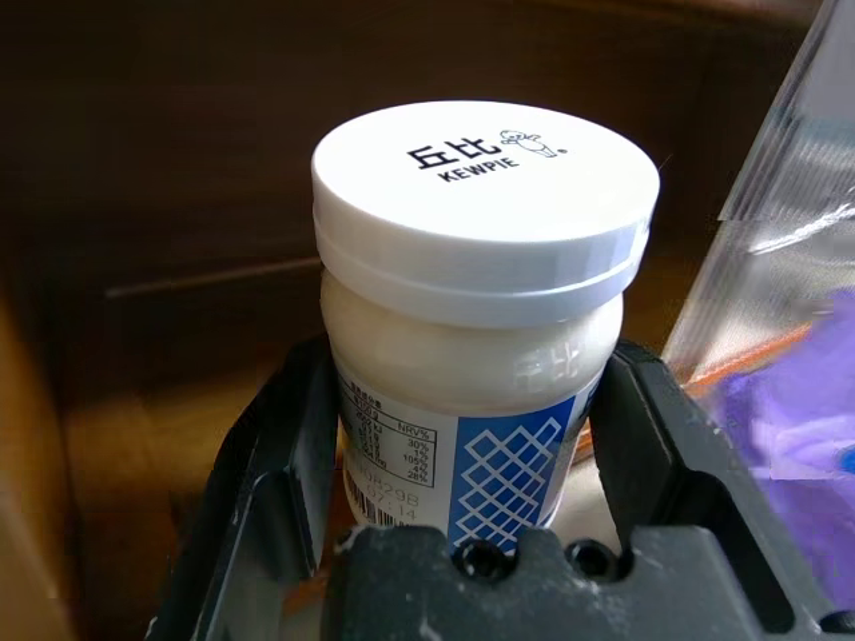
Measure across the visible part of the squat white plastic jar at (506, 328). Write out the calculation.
True span: about 4.4 cm
Edges: (323, 283), (608, 354)
Span in pixels = sqrt((608 - 323)^2 + (354 - 283)^2) = 294 px
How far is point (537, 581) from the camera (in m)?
0.06
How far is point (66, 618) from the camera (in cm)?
9.4
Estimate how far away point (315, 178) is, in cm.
7.2
